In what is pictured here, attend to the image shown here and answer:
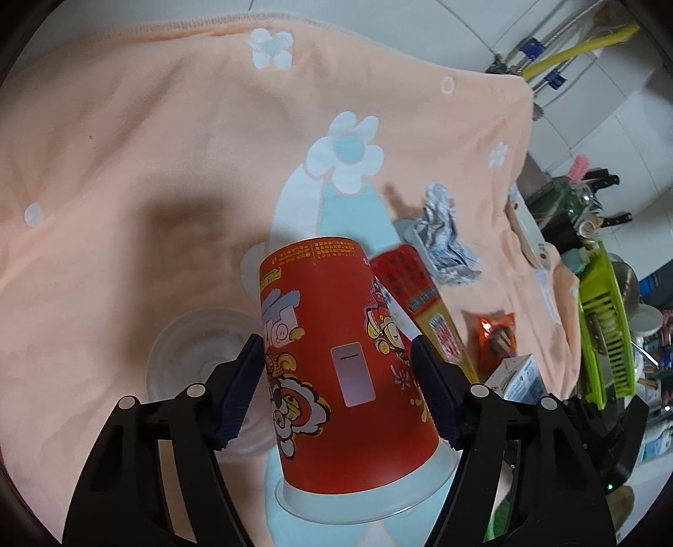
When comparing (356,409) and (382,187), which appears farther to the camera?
(382,187)

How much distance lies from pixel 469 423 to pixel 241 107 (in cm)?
21.5

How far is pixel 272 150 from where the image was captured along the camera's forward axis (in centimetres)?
20.0

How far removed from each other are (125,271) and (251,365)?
0.417 feet

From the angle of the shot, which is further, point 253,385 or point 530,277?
point 530,277

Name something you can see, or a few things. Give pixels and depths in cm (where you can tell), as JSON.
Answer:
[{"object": "paper ball", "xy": [441, 240], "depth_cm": 23.8}, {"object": "clear plastic lid", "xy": [198, 349]}, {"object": "red printed plastic cup", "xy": [332, 370], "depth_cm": 9.0}, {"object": "wrapper", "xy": [496, 333], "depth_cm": 24.6}, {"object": "green dish rack", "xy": [605, 333]}, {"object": "peach flowered blanket", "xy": [126, 147]}]

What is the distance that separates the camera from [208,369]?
0.140 meters

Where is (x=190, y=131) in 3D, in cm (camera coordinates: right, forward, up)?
(-10.3, 14.0, 9.8)

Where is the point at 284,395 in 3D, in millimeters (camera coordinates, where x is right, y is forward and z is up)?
(-21, 92, -48)

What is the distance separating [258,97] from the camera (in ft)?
0.488

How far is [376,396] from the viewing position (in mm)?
86

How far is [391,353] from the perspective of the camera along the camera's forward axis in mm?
101

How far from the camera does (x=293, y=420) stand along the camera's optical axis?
0.087 meters

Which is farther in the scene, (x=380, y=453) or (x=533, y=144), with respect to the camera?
(x=533, y=144)

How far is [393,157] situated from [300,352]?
10.68 inches

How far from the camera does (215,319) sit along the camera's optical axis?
0.489 feet

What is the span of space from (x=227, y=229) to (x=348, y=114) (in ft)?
0.512

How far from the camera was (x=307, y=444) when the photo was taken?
0.266ft
